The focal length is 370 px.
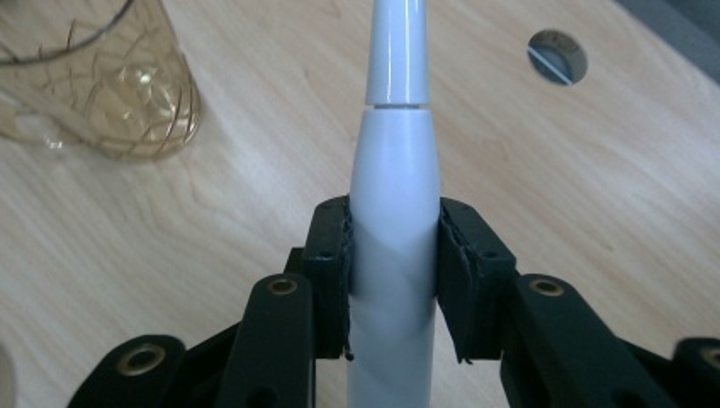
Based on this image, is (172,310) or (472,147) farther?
(472,147)

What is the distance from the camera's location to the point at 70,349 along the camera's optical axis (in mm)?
187

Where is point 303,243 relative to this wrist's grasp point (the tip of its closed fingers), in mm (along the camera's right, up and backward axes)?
(-42, -17, -105)

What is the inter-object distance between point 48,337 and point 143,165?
10.1cm

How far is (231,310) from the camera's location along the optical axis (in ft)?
0.666

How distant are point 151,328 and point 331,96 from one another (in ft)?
0.572

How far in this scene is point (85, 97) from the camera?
158mm

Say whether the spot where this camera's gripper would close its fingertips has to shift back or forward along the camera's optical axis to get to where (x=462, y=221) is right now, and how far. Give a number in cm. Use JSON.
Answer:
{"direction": "back", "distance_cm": 2.8}

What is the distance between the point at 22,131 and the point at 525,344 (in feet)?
0.901

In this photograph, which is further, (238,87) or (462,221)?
(238,87)

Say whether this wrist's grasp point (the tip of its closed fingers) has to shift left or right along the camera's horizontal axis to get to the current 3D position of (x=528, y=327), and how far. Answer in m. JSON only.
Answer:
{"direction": "right", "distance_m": 0.019}

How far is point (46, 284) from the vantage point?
0.194m

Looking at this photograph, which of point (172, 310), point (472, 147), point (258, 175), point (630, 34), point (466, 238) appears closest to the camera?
point (466, 238)

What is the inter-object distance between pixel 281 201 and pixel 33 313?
139 millimetres

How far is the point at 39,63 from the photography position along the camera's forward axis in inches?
5.22

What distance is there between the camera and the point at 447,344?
0.214 metres

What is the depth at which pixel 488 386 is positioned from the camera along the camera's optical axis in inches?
8.31

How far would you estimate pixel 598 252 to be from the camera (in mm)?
243

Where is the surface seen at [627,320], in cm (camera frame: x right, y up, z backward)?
(17.1, -7.5, -23.4)

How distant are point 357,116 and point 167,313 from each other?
16.3 centimetres

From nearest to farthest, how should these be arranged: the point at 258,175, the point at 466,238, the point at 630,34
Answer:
the point at 466,238 → the point at 258,175 → the point at 630,34

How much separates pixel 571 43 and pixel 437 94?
0.127 meters

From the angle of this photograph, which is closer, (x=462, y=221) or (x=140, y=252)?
(x=462, y=221)

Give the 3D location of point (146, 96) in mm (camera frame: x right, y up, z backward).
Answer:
(-103, 52, -179)

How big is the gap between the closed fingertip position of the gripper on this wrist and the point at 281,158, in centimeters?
13.6

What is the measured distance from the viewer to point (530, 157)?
0.839ft

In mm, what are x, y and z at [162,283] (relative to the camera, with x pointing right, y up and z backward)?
(-108, -44, -202)
